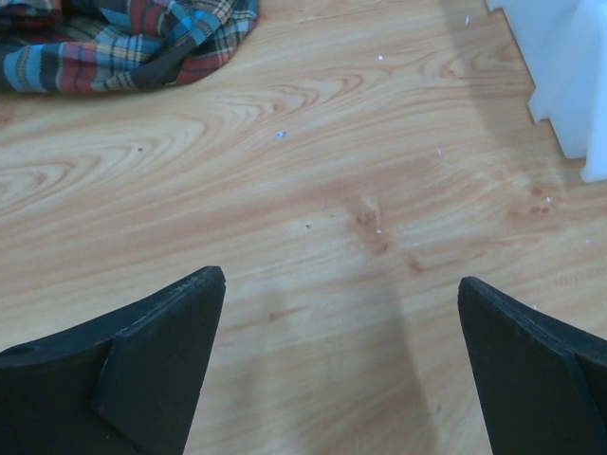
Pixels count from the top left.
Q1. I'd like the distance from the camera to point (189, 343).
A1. 4.8 in.

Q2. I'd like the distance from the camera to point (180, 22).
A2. 10.6 in.

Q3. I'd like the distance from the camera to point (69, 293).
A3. 9.0 in.

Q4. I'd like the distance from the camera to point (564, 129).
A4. 8.1 in.

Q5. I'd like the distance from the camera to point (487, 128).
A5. 9.0 in.

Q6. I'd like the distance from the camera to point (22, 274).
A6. 9.4 in.

